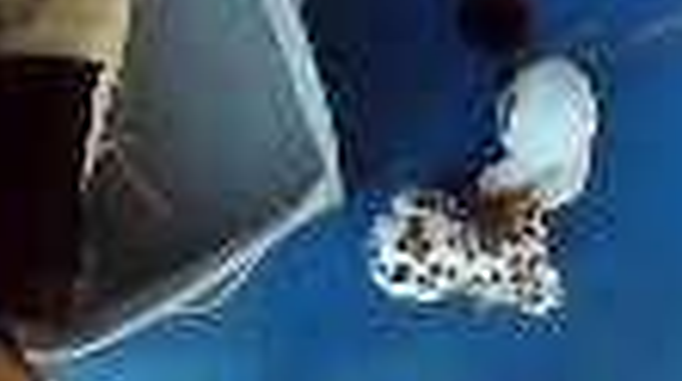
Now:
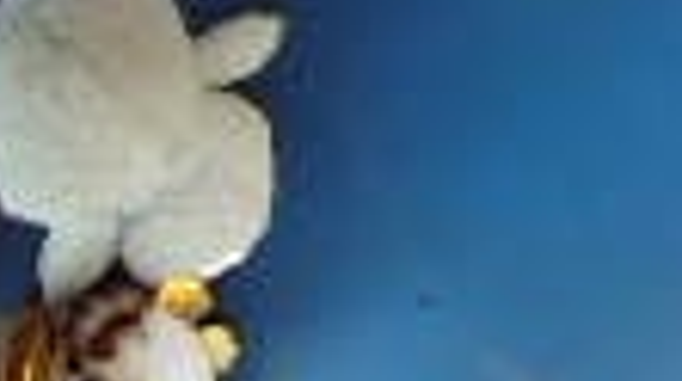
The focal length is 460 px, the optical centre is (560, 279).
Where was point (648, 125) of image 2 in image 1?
out of view
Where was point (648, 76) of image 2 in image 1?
out of view
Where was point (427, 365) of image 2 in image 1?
[609, 283]
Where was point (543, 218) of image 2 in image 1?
[670, 221]
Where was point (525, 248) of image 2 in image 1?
[661, 234]
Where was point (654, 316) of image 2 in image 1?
out of view
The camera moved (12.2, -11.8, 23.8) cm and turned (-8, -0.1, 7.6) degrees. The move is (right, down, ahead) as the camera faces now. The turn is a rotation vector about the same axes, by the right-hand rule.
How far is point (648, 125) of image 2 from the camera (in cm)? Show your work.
In image 1: out of view, so can't triangulate
Depth by eye: about 28.2 cm
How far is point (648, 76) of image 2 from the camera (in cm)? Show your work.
In image 1: out of view, so can't triangulate
Depth by eye: about 27.6 cm
